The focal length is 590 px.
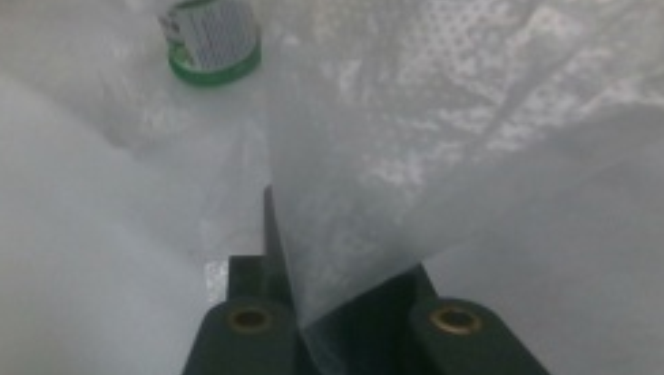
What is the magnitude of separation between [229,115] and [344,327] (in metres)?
0.141

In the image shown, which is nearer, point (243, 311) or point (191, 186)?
point (243, 311)

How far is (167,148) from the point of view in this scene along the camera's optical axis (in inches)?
7.95

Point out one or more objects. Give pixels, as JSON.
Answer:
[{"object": "clear plastic bag", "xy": [529, 52]}]

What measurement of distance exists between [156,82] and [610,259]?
0.533 ft

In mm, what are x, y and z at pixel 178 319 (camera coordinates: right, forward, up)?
(-44, 166, -38)

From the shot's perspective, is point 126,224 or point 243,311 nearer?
point 243,311

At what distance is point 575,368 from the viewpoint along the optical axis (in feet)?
0.507

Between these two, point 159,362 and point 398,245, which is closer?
point 398,245

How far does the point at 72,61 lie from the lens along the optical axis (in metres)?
0.233

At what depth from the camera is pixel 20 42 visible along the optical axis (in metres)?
0.245

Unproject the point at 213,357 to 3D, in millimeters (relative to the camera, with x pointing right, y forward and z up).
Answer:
(-13, 62, -18)

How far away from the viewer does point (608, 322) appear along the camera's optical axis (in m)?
0.161

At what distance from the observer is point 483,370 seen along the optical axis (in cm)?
6.2

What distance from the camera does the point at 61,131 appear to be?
0.212 metres

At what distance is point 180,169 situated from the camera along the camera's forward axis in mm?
196

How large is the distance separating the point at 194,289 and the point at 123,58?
0.110 m
